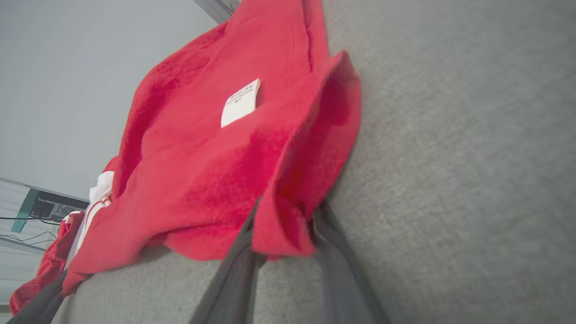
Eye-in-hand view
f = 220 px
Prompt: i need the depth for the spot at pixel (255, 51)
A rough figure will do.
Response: 0.15 m

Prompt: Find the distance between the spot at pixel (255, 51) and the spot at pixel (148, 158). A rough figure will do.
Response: 0.11 m

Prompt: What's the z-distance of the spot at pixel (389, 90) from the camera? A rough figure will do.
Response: 0.08 m

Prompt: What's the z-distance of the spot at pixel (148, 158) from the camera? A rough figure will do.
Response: 0.16 m

